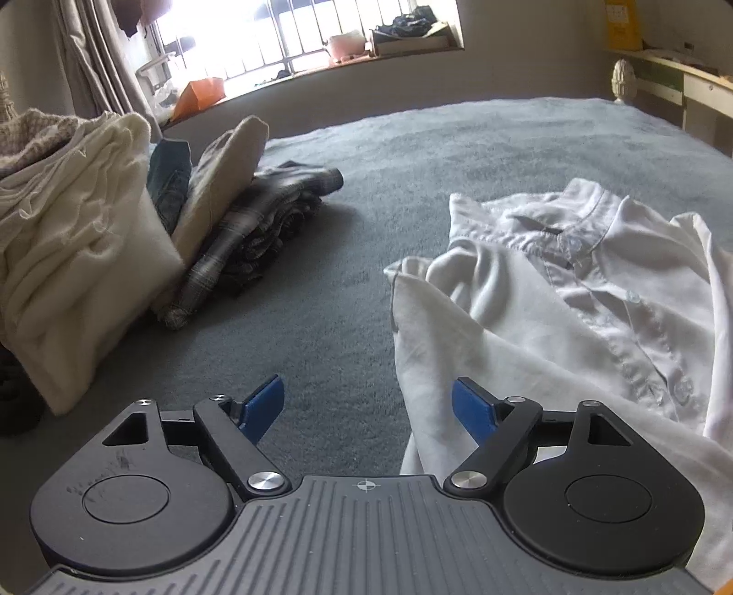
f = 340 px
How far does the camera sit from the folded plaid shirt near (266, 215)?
About 310 millimeters.

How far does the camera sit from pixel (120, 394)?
About 230 millimeters.

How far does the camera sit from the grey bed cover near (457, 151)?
About 449 millimeters.

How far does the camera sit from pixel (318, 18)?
About 1495 millimeters.

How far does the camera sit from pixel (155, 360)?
About 252 millimeters.

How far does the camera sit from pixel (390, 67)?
About 1172 millimeters.

